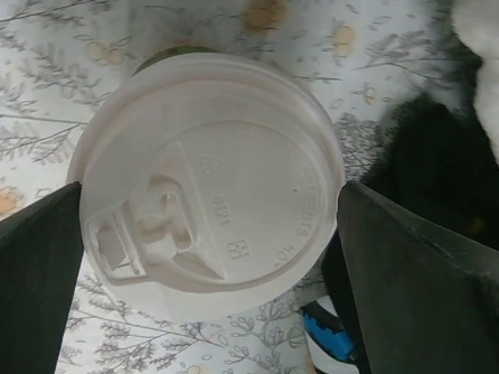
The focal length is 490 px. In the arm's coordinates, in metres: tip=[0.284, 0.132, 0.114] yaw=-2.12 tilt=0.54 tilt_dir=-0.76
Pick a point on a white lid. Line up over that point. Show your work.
White lid: at (207, 167)
Spot straight below the gripper: (211, 192)
Gap right in the picture ≈ -0.001 m
Gap up in the picture ≈ 0.012 m
Picture right, in the arm's axes = (cos(yaw), sin(yaw)) = (cos(-2.12), sin(-2.12)) = (-0.522, -0.853)
Picture up, in the arm's axes = (-sin(yaw), cos(yaw)) = (0.853, -0.522)
Move = gap right × picture right + gap up × picture up = -0.001 × (-0.522, -0.853) + 0.012 × (0.853, -0.522) = (0.011, -0.005) m
Goal = tip + move = (0.284, 0.132) + (0.011, -0.005) = (0.295, 0.127) m
Length of the move = √(0.011² + (-0.005)²) = 0.012 m
Lined up already (within 0.02 m)? 0.012 < 0.02, so yes
